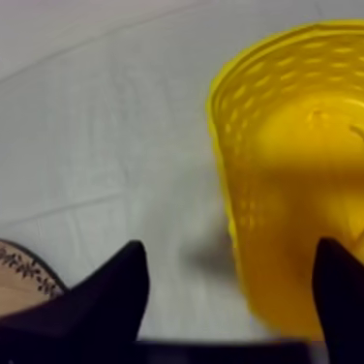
**Question:** Looking at this photo, would you say the spot at <11, 266> is nearer to the camera than the spot at <275, 163>? Yes or no?
**Answer:** No.

**Question:** What's the z-distance of the spot at <226, 132> from the camera?
**Answer:** Roughly 27.9 centimeters.

**Question:** Find the distance between the spot at <107, 146> and the camera.
**Answer:** It's roughly 39.7 centimeters from the lens.

**Question:** please estimate depth for the spot at <156, 52>
**Answer:** The depth is 40.2 centimeters.

**Question:** What distance is the spot at <212, 292> from the camera at?
**Answer:** 33.5 centimeters or so.

